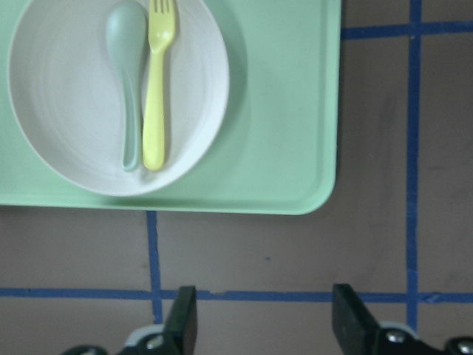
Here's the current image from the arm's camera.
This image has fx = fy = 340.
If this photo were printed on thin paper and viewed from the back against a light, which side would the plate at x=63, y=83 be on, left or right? right
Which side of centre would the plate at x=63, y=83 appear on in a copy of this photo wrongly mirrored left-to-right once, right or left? right
